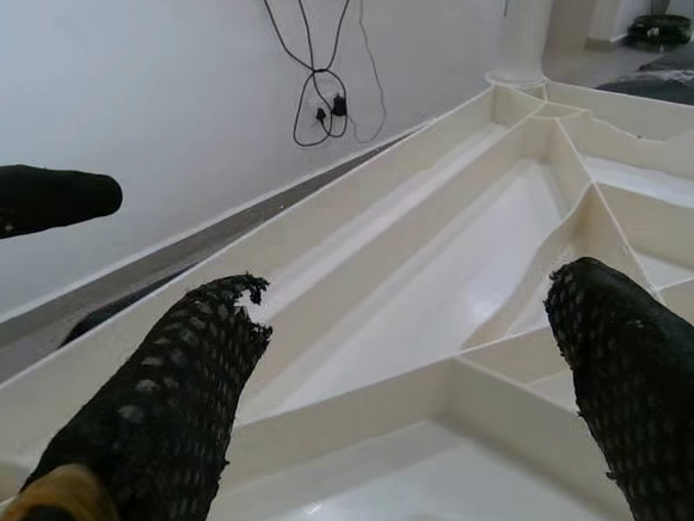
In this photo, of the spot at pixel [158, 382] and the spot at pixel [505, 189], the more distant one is the spot at pixel [505, 189].
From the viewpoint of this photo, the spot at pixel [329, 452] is 16 centimetres away.
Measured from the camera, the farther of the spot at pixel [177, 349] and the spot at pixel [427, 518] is the spot at pixel [427, 518].
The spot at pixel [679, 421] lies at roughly 6 centimetres from the camera.
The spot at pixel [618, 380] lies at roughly 7 centimetres from the camera.
